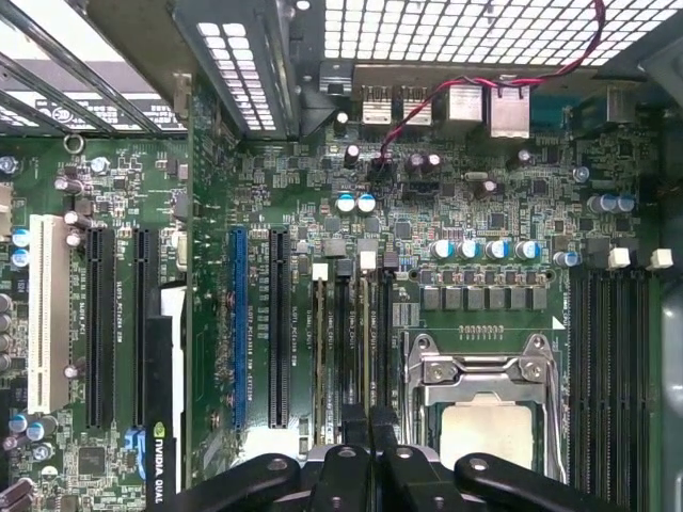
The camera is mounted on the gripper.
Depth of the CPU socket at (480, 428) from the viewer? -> Depth: 19.4 centimeters.
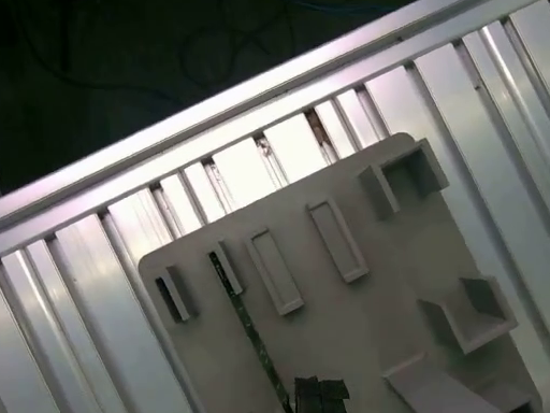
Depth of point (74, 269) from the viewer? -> Depth: 29.4 centimeters.
